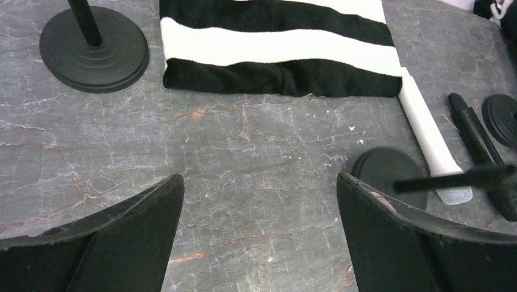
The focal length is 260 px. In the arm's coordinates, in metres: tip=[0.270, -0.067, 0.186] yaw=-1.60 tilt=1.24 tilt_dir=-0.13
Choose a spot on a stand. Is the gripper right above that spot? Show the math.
Stand: at (94, 50)
Going straight down, the gripper lands at: (216, 210)
Offset right in the image: about -0.152 m
Offset up in the image: about 0.172 m
Image right, in the arm's axes = (cos(yaw), sin(yaw)) = (cos(-1.60), sin(-1.60)) = (-0.029, -1.000)
Image up, in the arm's axes = (-sin(yaw), cos(yaw)) = (1.000, -0.029)
Move = offset right * image right + offset up * image up = -0.152 * (-0.029, -1.000) + 0.172 * (1.000, -0.029) = (0.176, 0.147) m
Goal = tip + move = (0.270, -0.067) + (0.176, 0.147) = (0.446, 0.080) m
Length of the move = sqrt(0.176^2 + 0.147^2) = 0.229 m
Lined up (within 0.02 m)? 0.229 >= 0.02, so no
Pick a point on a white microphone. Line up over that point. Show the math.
White microphone: at (444, 166)
Going straight down, the gripper lands at: (216, 210)
Offset right in the image: about 0.334 m
Offset up in the image: about 0.070 m
Image right, in the arm's axes = (cos(yaw), sin(yaw)) = (cos(-1.60), sin(-1.60)) = (-0.029, -1.000)
Image up, in the arm's axes = (-sin(yaw), cos(yaw)) = (1.000, -0.029)
Move = offset right * image right + offset up * image up = 0.334 * (-0.029, -1.000) + 0.070 * (1.000, -0.029) = (0.060, -0.336) m
Goal = tip + move = (0.270, -0.067) + (0.060, -0.336) = (0.330, -0.403) m
Length of the move = sqrt(0.060^2 + (-0.336)^2) = 0.341 m
Lined up already (within 0.02 m)? 0.341 >= 0.02, so no
